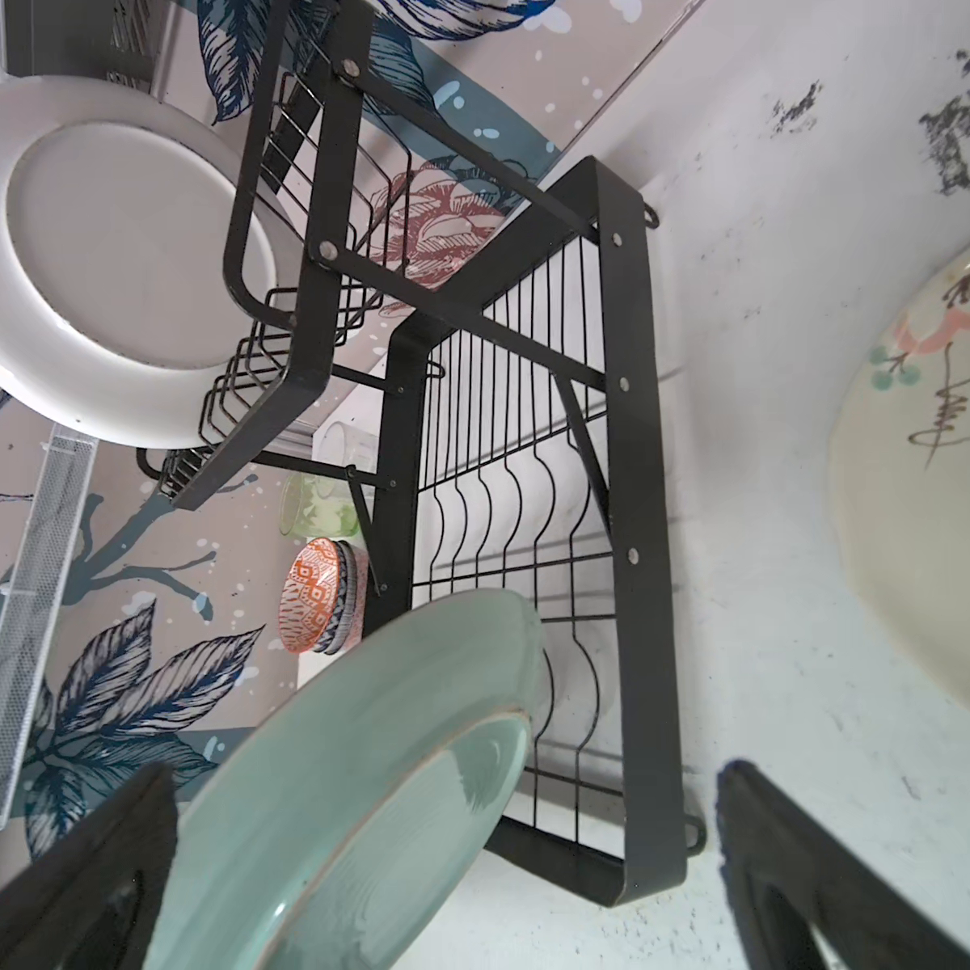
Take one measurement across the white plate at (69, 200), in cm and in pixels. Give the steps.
Physical span ≈ 18.3 cm
Edges: (23, 403), (140, 93)
Apparent span = √((140 − 23)² + (403 − 93)²) = 331 px
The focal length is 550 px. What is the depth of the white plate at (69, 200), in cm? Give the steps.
Distance = focal length × physical span ÷ apparent span = 550 × 18.3 ÷ 331 = 30.4 cm
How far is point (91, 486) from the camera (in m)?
0.799
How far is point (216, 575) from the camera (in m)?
0.855
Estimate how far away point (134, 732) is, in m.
0.734
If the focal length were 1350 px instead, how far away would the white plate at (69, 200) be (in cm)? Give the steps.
Distance = focal length × physical span ÷ apparent span = 1350 × 18.3 ÷ 331 = 74.6 cm
